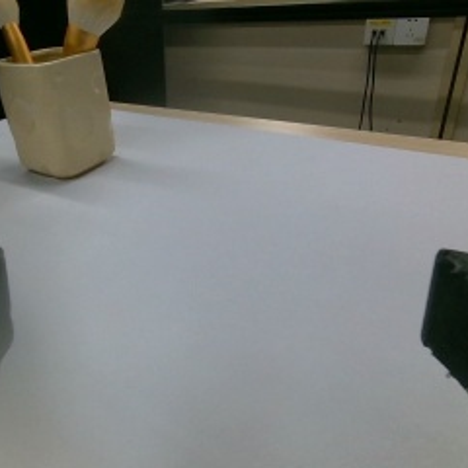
Q1. Moving sideways, through which edge could the cream square cup leave the frame after the shorter trip: left or right?
A1. Left.

Q2. In which direction, left or right, would the cream square cup travel across the frame if it were taken away from the middle?
A2. Left.

